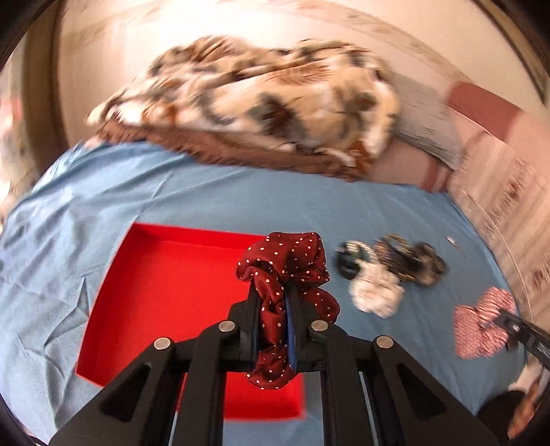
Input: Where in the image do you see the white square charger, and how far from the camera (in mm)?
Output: Not in this picture.
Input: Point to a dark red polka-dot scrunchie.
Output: column 287, row 266
